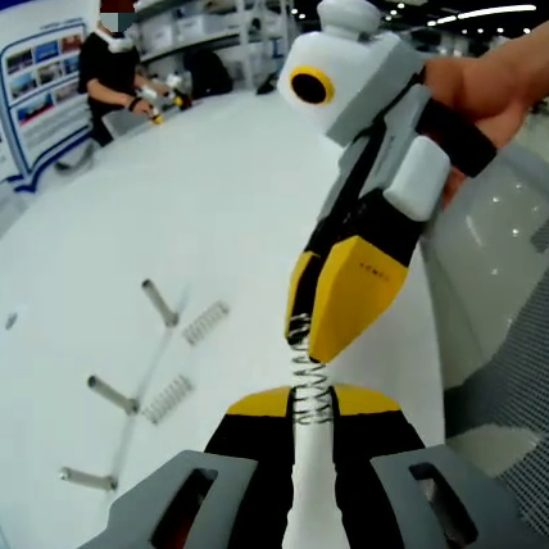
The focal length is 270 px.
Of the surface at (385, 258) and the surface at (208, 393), the surface at (385, 258) is higher.
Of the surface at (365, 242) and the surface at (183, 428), the surface at (183, 428) is lower.
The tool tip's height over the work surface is 3.2 in.
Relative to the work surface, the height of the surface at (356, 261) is 5.3 in.
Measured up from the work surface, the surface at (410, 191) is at 6.0 in.
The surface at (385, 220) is 5.7 in above the work surface.
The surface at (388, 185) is 6.1 in above the work surface.
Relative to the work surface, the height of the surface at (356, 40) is 8.3 in.
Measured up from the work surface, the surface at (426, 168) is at 6.3 in.
